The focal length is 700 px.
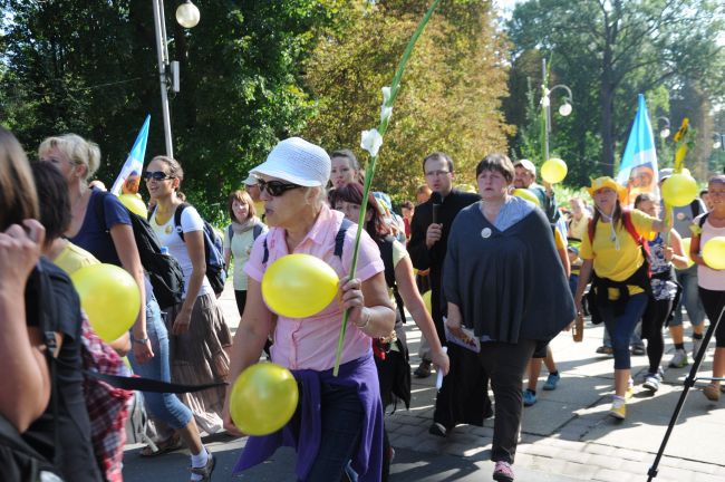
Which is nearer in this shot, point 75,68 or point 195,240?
point 195,240

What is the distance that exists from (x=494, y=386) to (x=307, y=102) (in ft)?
58.6

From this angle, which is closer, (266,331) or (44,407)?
(44,407)

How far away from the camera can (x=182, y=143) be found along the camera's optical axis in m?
21.3

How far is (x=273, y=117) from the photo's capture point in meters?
20.6

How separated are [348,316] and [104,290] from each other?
0.86 metres

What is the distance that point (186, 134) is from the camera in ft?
70.1

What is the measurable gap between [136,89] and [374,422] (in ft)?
67.2

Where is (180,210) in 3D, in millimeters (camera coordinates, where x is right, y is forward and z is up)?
(-1217, 4680, 205)

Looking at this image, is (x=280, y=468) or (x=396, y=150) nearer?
(x=280, y=468)

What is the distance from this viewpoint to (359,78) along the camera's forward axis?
21.5 metres

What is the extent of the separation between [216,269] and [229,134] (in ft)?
54.3

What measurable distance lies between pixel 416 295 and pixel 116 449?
221cm

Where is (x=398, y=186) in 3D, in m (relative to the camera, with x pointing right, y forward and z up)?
(1.14, 22.14, 1.71)

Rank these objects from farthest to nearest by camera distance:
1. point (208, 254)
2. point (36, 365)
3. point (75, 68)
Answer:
point (75, 68) > point (208, 254) > point (36, 365)

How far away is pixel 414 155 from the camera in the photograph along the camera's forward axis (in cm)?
2198

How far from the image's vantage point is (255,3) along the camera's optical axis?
20.6 meters

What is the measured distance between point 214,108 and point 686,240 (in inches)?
632

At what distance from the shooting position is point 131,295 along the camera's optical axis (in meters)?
2.53

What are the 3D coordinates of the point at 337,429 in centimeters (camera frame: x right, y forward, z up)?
(-10, 271, -73)

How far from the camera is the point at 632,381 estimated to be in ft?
20.4

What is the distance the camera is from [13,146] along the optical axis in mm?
1549

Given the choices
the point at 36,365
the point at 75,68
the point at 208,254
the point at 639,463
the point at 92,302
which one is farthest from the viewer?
the point at 75,68
